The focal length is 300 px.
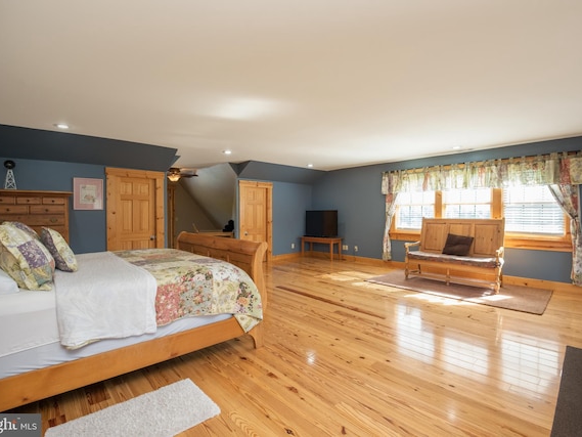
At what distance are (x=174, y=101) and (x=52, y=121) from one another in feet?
5.85

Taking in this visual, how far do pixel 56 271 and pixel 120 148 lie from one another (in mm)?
3238

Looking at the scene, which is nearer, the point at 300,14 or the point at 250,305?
the point at 300,14

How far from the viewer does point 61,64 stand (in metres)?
2.27

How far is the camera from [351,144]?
4884 millimetres

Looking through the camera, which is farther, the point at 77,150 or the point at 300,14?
the point at 77,150

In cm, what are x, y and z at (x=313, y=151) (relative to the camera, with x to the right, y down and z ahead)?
(42, -121, 544)

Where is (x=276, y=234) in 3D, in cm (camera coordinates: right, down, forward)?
(-35, 41, 751)

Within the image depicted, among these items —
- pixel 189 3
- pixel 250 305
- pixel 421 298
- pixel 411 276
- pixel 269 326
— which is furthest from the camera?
pixel 411 276

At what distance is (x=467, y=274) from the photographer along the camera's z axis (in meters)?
5.36

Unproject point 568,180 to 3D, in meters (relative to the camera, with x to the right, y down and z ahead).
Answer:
(4.10, -0.56, 4.33)

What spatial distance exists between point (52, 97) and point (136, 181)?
2837mm

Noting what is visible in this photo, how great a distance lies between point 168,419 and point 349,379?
1.22 meters

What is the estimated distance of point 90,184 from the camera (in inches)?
203

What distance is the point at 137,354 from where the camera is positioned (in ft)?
6.82

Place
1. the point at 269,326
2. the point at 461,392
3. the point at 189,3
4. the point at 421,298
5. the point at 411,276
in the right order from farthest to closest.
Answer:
the point at 411,276, the point at 421,298, the point at 269,326, the point at 461,392, the point at 189,3

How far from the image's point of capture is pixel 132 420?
176 cm

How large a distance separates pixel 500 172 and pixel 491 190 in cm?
38

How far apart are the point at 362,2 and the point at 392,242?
18.2ft

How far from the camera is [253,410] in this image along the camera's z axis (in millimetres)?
1852

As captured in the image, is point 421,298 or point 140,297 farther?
point 421,298

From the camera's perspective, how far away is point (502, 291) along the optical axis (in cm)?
452

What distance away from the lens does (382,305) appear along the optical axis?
12.7ft
